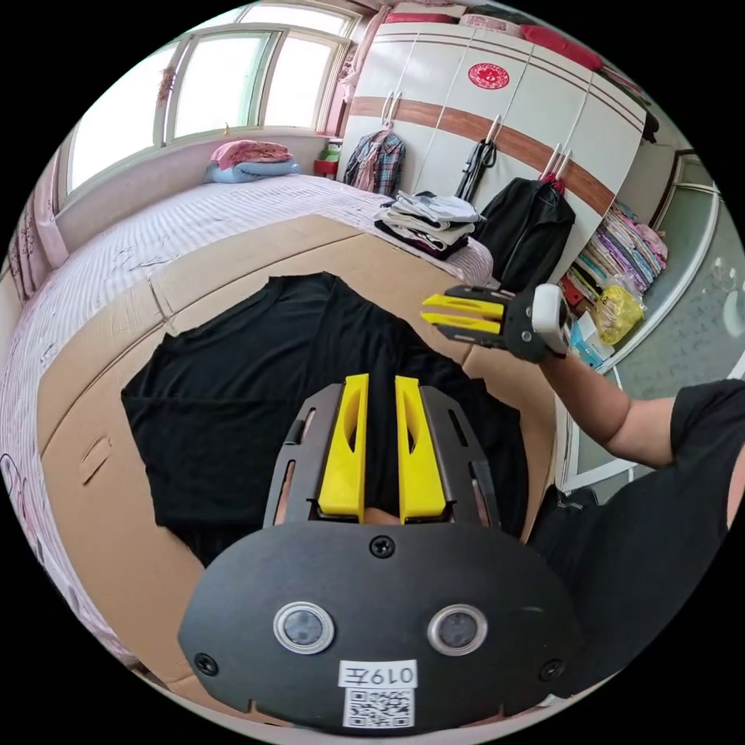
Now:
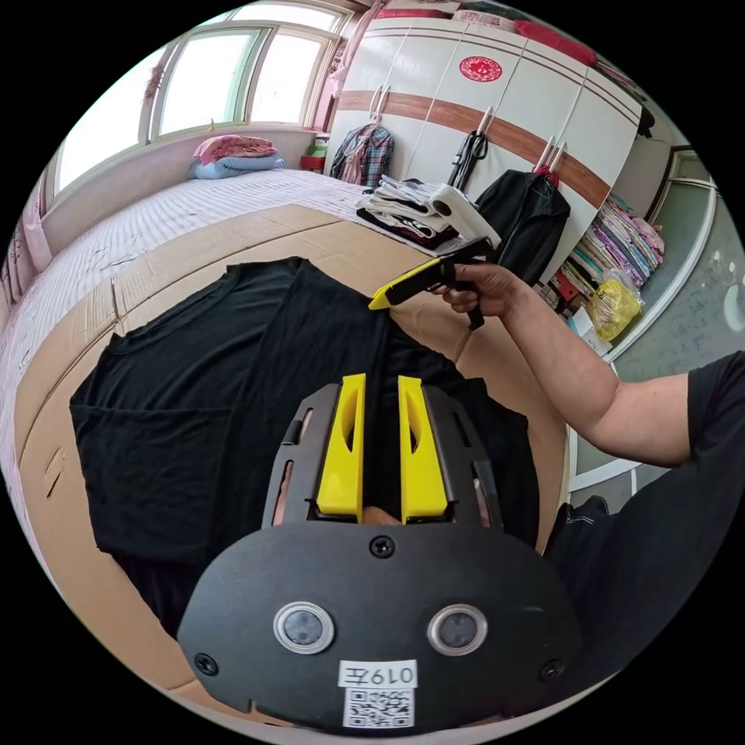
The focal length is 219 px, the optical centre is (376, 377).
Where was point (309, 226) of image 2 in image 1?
[333, 239]
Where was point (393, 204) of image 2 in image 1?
[408, 218]
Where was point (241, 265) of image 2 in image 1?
[282, 277]
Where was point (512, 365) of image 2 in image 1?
[510, 367]
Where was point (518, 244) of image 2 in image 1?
[524, 251]
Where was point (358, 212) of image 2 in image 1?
[376, 223]
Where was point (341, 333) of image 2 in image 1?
[373, 340]
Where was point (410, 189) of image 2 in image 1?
[424, 205]
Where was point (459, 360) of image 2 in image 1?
[465, 363]
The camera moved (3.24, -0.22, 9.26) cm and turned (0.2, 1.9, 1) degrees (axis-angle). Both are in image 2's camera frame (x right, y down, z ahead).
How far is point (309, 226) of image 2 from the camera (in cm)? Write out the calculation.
In image 1: (333, 239)
Lens distortion: too large to triangulate
Estimated depth ≈ 57.8 cm
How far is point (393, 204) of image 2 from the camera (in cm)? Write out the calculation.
In image 1: (408, 218)
Lens distortion: too large to triangulate
Estimated depth ≈ 65.2 cm
